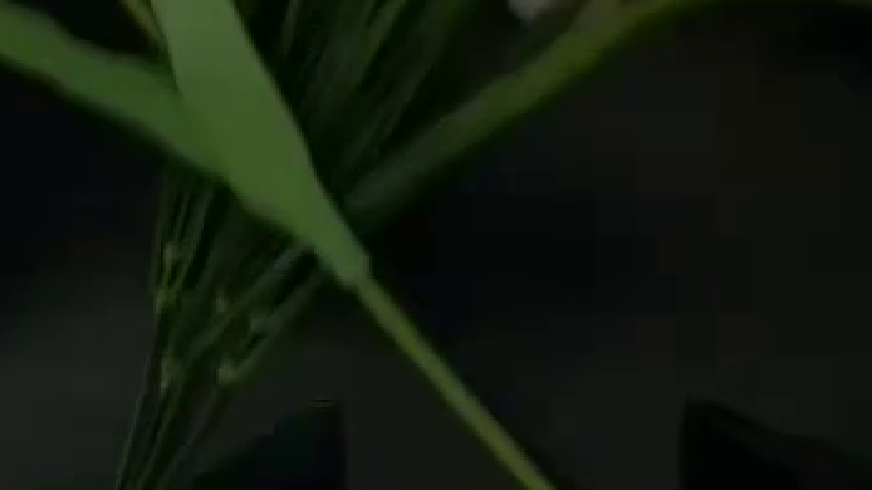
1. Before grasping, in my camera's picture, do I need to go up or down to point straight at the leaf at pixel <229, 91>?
up
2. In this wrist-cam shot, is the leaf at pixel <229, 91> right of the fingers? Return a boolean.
false
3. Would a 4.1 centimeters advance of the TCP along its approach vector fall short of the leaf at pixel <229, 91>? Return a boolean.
true
